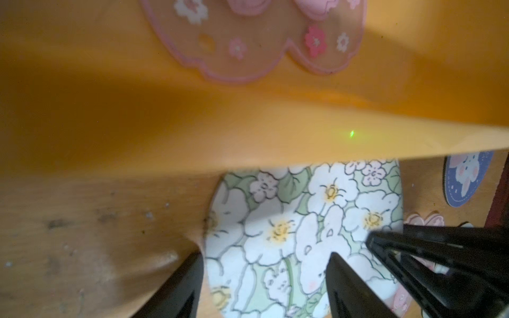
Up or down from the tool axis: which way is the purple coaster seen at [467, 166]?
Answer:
down
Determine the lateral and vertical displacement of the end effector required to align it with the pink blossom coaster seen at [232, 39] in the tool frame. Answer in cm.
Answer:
1.1 cm left, 9.7 cm up
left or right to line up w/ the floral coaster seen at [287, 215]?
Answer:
right
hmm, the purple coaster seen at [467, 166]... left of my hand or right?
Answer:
right
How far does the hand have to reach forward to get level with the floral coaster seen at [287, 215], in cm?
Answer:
2.3 cm
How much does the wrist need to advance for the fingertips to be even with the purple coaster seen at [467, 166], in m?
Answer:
0.151 m
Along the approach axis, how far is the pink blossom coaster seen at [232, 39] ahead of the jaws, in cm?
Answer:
3.1 cm
